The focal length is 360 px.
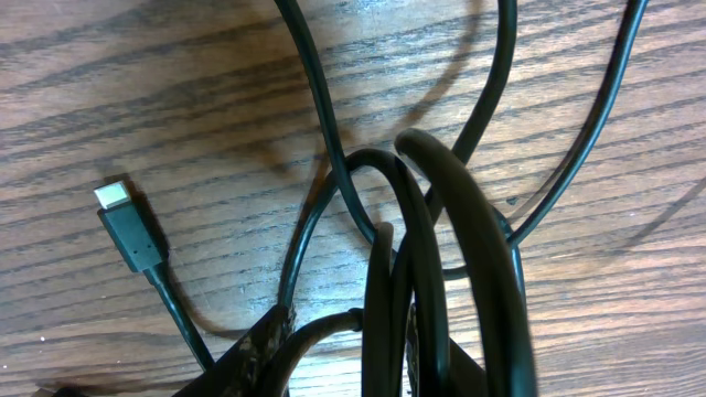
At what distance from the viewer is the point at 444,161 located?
0.220 feet

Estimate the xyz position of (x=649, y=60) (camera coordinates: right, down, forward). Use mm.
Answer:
(98, -46, 117)

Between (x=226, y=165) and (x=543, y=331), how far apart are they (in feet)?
0.51

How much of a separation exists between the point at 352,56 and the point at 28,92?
0.292 ft

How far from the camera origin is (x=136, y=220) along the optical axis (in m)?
0.11

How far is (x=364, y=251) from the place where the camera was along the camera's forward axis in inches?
5.20

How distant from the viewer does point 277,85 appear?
0.342 ft

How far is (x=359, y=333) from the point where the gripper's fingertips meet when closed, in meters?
0.06

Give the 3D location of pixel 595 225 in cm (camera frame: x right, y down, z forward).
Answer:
(9.7, 1.1, 14.2)

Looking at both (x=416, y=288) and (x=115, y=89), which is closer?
(x=416, y=288)

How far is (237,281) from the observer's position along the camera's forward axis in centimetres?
12.9

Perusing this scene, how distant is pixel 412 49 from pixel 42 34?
0.10 metres

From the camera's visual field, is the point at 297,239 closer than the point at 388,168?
No

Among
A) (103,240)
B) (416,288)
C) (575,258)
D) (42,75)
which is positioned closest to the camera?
(416,288)

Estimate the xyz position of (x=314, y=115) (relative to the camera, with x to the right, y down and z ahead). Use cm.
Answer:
(-1.2, -2.6, 10.9)

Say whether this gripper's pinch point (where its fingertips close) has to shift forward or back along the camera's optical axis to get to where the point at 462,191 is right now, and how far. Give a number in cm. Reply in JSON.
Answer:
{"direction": "back", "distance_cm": 3.4}

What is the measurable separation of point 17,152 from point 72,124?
0.061 feet

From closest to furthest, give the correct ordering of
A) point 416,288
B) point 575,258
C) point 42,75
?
1. point 416,288
2. point 42,75
3. point 575,258

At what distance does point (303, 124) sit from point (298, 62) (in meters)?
0.02

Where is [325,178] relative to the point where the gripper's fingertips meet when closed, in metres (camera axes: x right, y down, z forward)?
(-0.008, -0.041, 0.023)

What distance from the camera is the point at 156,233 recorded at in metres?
0.12

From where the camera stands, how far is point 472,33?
0.11m

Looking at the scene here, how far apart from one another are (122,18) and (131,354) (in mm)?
118

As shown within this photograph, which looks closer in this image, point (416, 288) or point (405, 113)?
point (416, 288)

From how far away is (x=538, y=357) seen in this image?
0.561ft

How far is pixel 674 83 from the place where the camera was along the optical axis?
12.2 centimetres

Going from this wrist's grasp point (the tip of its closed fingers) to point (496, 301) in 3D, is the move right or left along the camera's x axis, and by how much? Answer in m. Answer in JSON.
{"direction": "right", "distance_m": 0.021}
